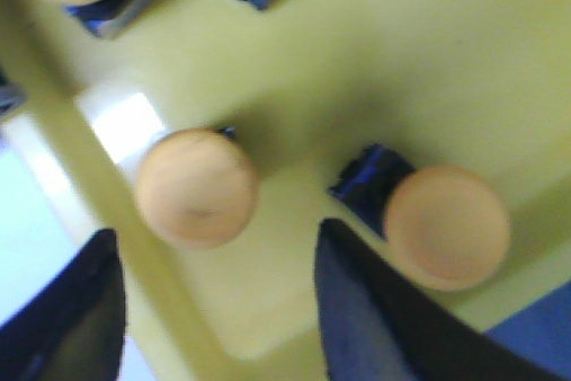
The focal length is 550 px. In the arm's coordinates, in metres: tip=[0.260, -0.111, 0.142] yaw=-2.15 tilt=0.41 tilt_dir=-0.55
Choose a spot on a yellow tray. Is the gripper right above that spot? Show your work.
Yellow tray: pixel (398, 37)
Where the gripper would land: (229, 227)
Error right in the picture ≈ 0.077 m
Error up in the picture ≈ 0.072 m
Picture right, in the arm's axes = (cos(yaw), sin(yaw)) = (cos(-2.15), sin(-2.15)) = (-0.547, -0.837)
Picture up, in the arm's axes = (-sin(yaw), cos(yaw)) = (0.837, -0.547)
Move = error right · picture right + error up · picture up = 0.077 · (-0.547, -0.837) + 0.072 · (0.837, -0.547) = (0.018, -0.104) m
Goal = tip + move = (0.260, -0.111) + (0.018, -0.104) = (0.278, -0.215) m
Length of the move = √(0.018² + (-0.104)²) = 0.106 m
Lined up (within 0.02 m)? 0.106 ≥ 0.02, so no
